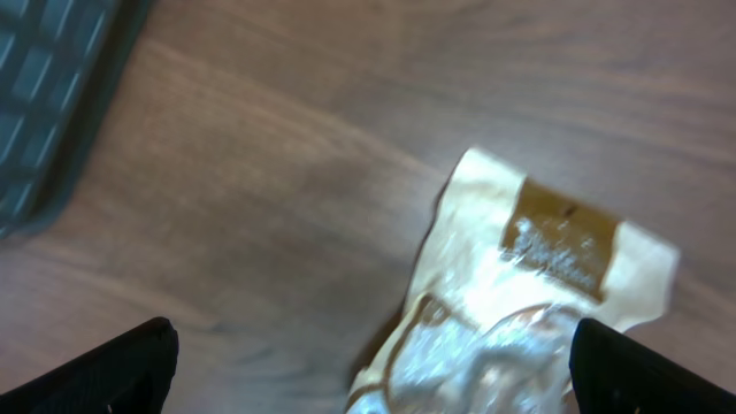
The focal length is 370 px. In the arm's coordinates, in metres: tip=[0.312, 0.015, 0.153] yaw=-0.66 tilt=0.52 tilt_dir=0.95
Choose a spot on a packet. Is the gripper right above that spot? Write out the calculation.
Packet: pixel (535, 263)
Going straight down, the gripper lands at: (372, 271)
Offset right in the image ≈ 0.099 m
Offset up in the image ≈ 0.008 m
Image right, in the arm's axes = (cos(yaw), sin(yaw)) = (cos(-0.66), sin(-0.66)) = (0.790, -0.613)
Image up, in the arm's axes = (-sin(yaw), cos(yaw)) = (0.613, 0.790)
Move = offset right * image right + offset up * image up = 0.099 * (0.790, -0.613) + 0.008 * (0.613, 0.790) = (0.083, -0.054) m
New position = tip + move = (0.312, 0.015) + (0.083, -0.054) = (0.395, -0.039) m
Distance to move = sqrt(0.083^2 + (-0.054)^2) = 0.099 m
Lined up (within 0.02 m)? 0.099 >= 0.02, so no
